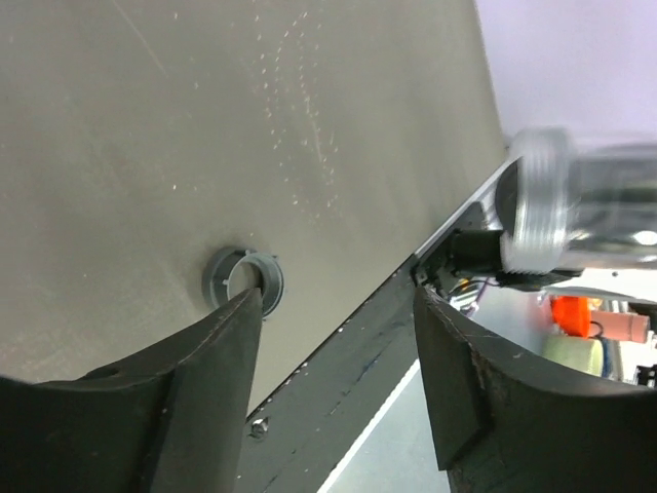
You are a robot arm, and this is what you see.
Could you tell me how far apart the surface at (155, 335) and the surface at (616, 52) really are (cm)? 69 cm
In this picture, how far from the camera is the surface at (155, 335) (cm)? 28 cm
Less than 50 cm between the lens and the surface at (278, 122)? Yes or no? yes
